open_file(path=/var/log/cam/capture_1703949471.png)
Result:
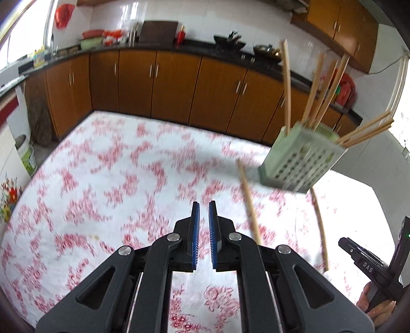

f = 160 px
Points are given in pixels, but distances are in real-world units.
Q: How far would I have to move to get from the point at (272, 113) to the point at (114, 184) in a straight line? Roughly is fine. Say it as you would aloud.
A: one hundred forty-two centimetres
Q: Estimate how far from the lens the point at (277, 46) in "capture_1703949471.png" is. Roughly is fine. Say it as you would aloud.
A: one hundred twenty-five centimetres
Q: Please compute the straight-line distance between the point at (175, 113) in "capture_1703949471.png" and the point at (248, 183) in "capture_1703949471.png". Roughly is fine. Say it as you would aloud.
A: one hundred twenty-seven centimetres
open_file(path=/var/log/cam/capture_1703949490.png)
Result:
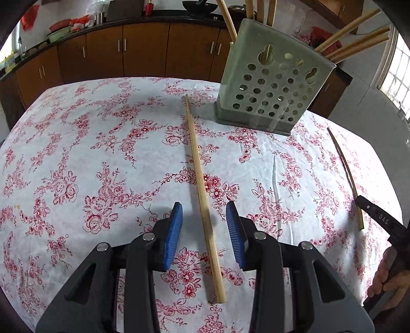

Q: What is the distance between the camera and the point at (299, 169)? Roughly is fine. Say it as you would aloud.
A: eighteen centimetres
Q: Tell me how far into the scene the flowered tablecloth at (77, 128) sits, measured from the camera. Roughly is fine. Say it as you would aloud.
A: sixteen centimetres
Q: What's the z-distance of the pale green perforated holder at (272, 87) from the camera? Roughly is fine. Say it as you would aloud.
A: sixteen centimetres
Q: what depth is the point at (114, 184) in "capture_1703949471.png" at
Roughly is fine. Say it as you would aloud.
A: twenty-two centimetres
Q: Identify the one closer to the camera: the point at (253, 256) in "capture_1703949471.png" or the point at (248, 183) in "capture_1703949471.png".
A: the point at (253, 256) in "capture_1703949471.png"
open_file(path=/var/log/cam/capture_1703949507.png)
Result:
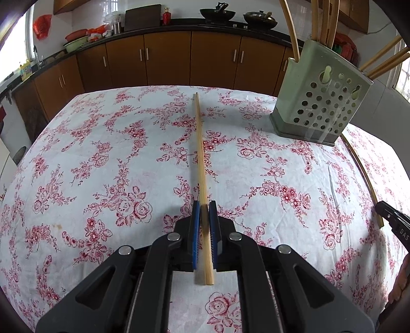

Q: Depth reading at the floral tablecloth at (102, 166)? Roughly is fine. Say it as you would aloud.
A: fifteen centimetres
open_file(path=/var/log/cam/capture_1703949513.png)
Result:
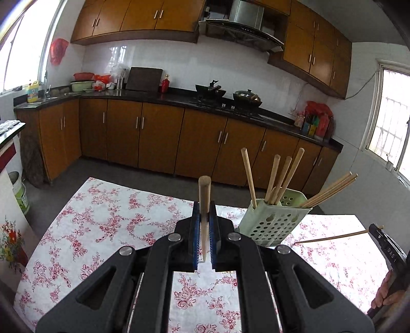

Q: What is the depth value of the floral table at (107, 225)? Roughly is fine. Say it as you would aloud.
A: twenty-eight centimetres
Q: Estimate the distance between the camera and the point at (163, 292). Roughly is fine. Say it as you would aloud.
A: four centimetres
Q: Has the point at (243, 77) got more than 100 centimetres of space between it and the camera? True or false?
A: true
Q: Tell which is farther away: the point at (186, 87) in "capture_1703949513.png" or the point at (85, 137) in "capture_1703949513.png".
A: the point at (186, 87) in "capture_1703949513.png"
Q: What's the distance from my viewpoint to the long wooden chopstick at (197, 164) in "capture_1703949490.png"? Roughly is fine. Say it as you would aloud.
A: fifteen centimetres
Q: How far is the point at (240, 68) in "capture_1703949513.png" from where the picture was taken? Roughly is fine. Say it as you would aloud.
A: one hundred fifty-five centimetres
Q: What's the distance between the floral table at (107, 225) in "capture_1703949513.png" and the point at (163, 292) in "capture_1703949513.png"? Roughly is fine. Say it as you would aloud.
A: thirty-two centimetres
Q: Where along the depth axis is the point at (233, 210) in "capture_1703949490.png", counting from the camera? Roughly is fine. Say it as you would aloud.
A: ten centimetres
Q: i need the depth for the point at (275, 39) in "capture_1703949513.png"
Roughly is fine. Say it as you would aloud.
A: one hundred one centimetres
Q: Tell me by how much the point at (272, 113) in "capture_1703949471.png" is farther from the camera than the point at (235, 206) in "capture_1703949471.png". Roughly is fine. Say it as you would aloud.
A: one hundred six centimetres
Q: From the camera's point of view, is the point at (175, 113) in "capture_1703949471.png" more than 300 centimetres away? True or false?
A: false
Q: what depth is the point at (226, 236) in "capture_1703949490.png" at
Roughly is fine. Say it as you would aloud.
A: twelve centimetres
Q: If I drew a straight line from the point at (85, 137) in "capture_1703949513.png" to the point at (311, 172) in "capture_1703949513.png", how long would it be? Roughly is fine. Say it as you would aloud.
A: two hundred fifty-nine centimetres
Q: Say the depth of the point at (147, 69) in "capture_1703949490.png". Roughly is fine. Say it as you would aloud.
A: one hundred seven centimetres
